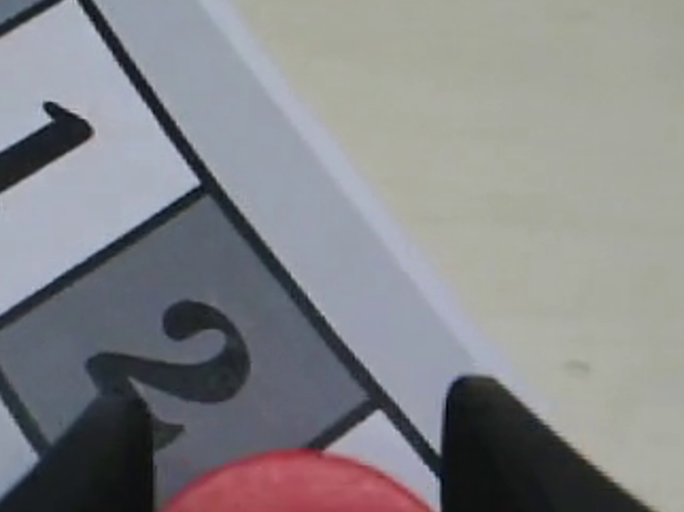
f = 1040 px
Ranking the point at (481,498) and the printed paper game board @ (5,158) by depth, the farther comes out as the printed paper game board @ (5,158).
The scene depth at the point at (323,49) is 18 cm.
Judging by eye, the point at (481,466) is 10 cm from the camera.
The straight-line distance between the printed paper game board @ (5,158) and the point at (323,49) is 6 cm.
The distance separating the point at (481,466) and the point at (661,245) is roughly 9 cm.
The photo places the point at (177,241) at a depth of 17 cm.
